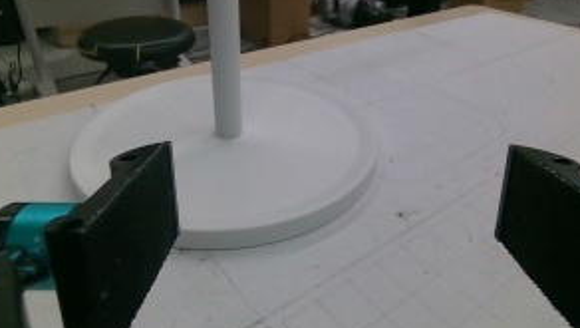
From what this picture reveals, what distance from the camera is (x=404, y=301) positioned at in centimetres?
20.1

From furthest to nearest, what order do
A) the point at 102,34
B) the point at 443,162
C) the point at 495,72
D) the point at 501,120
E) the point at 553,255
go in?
the point at 102,34 → the point at 495,72 → the point at 501,120 → the point at 443,162 → the point at 553,255

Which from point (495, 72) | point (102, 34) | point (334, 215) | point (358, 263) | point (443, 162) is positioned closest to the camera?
point (358, 263)

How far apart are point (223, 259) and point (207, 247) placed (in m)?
0.011

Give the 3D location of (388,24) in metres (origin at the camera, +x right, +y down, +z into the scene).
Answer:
(0.135, -0.191, 0.584)

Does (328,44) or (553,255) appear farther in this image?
(328,44)

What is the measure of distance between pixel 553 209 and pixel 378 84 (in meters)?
0.338

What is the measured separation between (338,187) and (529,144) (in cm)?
17.0

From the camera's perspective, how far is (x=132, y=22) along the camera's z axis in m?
1.246

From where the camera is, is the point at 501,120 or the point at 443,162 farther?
the point at 501,120

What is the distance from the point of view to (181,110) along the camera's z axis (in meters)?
0.332

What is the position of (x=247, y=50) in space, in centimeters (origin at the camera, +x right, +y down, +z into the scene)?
(-23.4, -62.2, 235.0)

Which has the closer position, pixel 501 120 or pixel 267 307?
pixel 267 307

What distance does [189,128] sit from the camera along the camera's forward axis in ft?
1.014

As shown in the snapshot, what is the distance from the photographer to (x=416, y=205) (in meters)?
0.259

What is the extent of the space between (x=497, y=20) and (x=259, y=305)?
1.939ft

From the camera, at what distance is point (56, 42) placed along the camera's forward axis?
88.81 inches

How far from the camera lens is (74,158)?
27.3 centimetres

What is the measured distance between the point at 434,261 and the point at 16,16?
8.766 feet

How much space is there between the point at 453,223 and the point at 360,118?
0.386 feet

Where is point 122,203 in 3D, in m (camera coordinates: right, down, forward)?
(-0.030, 0.007, 0.078)

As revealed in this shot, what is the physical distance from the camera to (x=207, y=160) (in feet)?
0.905

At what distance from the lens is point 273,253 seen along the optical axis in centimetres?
22.4
